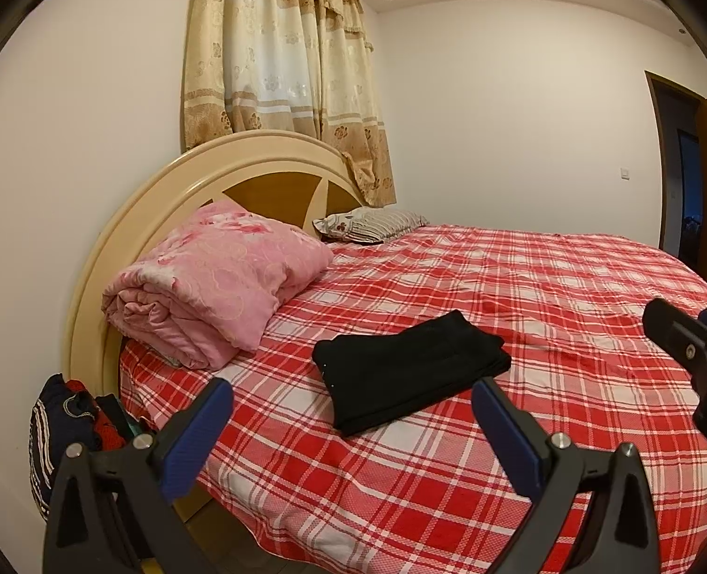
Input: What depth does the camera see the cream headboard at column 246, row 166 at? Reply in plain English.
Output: Around 0.927 m.
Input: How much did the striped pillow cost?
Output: The photo doesn't show what the pillow cost, so I can't tell.
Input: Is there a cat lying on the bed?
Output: No, there is no cat on the bed.
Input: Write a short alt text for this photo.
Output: Robot grippers reach toward a folded black garment on a bed with a red and white plaid cover.
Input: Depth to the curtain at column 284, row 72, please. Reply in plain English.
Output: Somewhere near 1.038 m.
